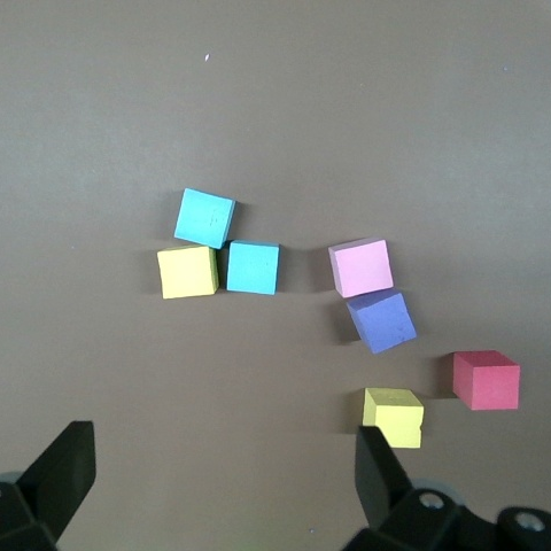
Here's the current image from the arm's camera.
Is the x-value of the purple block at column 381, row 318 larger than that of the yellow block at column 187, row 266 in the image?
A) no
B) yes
B
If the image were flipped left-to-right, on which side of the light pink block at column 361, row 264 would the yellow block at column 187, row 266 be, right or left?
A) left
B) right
B
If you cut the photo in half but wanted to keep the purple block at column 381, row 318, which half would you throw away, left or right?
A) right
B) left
B
